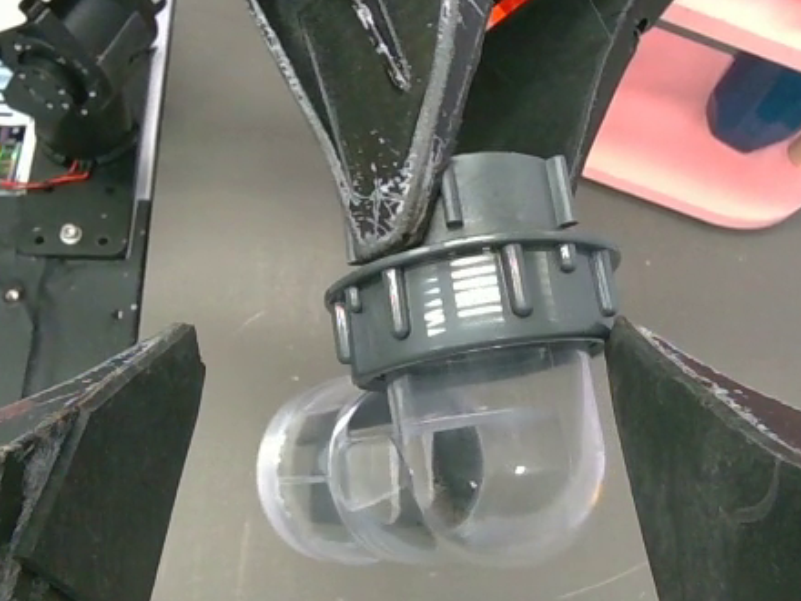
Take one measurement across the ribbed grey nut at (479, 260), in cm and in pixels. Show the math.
Actual span ≈ 5.6 cm
Edges: (329, 288), (593, 240)
Span in the image = √((593 − 329)² + (288 − 240)²) = 268 px
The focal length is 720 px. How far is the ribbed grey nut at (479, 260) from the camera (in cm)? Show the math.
Depth = focal length × actual span / span in the image = 720 × 5.6 / 268 = 15.0 cm
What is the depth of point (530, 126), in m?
0.196
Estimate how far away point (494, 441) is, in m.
0.143
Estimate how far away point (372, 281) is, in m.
0.147
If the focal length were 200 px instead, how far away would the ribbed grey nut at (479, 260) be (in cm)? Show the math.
Depth = focal length × actual span / span in the image = 200 × 5.6 / 268 = 4.2 cm
